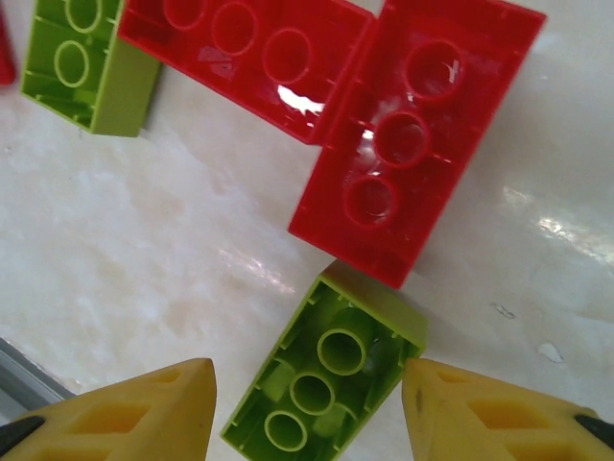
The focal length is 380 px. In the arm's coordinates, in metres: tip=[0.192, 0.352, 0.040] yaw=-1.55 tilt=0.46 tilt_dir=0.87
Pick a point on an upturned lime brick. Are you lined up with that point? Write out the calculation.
Upturned lime brick: pixel (331, 370)
Going straight down, the gripper lands at: (319, 362)
Offset right in the image ≈ 0.003 m
Offset up in the image ≈ -0.002 m
Image right, in the arm's axes = (cos(yaw), sin(yaw)) = (cos(-1.55), sin(-1.55)) = (0.021, -1.000)
Image up, in the arm's axes = (-sin(yaw), cos(yaw)) = (1.000, 0.021)
Move = offset right × image right + offset up × image up = 0.003 × (0.021, -1.000) + (-0.002) × (1.000, 0.021) = (-0.002, -0.003) m
Goal = tip + move = (0.192, 0.352) + (-0.002, -0.003) = (0.190, 0.349) m
Length of the move = √((-0.002)² + (-0.003)²) = 0.004 m
Lined up (within 0.02 m)? 0.004 < 0.02, so yes
